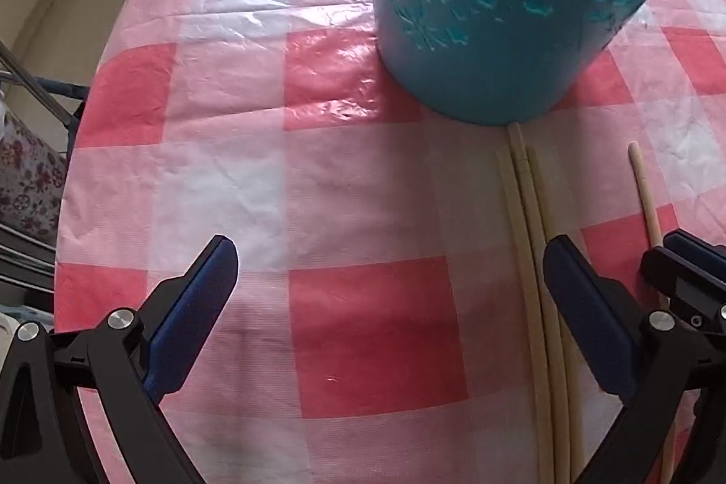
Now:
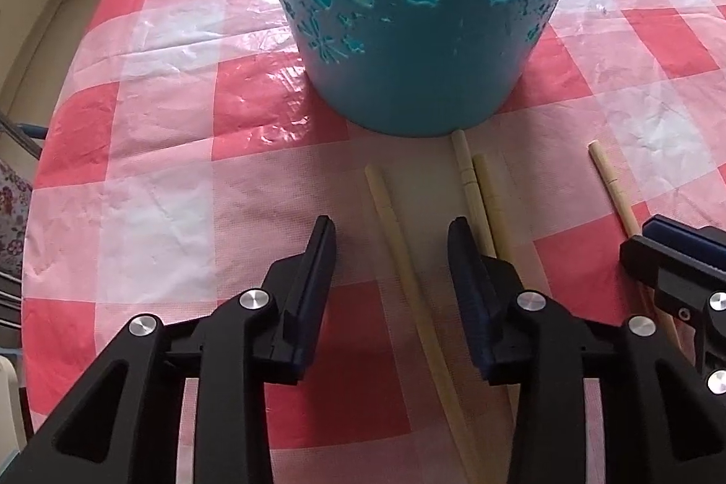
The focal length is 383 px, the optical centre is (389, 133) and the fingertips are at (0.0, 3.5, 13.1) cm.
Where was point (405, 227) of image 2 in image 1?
[469, 207]
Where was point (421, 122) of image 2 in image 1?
[490, 112]
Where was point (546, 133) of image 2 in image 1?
[592, 133]
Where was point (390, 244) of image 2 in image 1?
[458, 223]
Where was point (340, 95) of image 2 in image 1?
[420, 79]
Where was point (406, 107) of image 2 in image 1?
[484, 98]
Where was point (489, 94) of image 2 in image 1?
[551, 93]
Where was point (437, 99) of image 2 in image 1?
[513, 94]
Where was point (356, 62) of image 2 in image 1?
[452, 51]
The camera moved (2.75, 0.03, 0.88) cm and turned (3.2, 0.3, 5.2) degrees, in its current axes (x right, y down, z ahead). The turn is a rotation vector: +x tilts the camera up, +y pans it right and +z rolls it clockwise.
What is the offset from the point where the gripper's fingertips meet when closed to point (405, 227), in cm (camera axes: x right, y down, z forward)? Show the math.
In image 1: (469, 207)
Lens distortion: small
With the camera's turn undone = (469, 207) rotated by (-3.2, -0.3, -5.2) degrees = (475, 222)
Disparity in x = 475 - 405 = 70 px
Pixels from centre = 475 - 389 = 86 px
Depth = (focal length * move right - pixels from centre * move ahead) / disparity = (383 * 2.75 - 86 * 0.88) / 70 = (1053.25 - 75.68) / 70 = 977.57 / 70 = 14.0 cm
Right of the camera = (x - centre x) * depth / focal length = (405 - 389) * 14.0 / 383 = 0.6 cm
Down from the camera = (y - centre y) * depth / focal length = (227 - 133) * 14.0 / 383 = 3.4 cm
Offset = (right, down, depth) - fingertips = (0.6, 3.4, 14.0) - (0.0, 3.5, 13.1) = (0.6, -0.1, 0.9) cm
If I closed now, would that point be between the fingertips? maybe
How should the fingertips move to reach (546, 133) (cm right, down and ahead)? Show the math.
In image 1: (592, 133)
Lens distortion: too large to triangulate
Depth: about 14.8 cm
Right of the camera: about 6.5 cm
Down from the camera: about 0.0 cm
Offset = (right, down, depth) - fingertips = (6.5, 0.0, 14.8) - (0.0, 3.5, 13.1) = (6.5, -3.5, 1.7) cm
If I closed now, would that point be between the fingertips? no
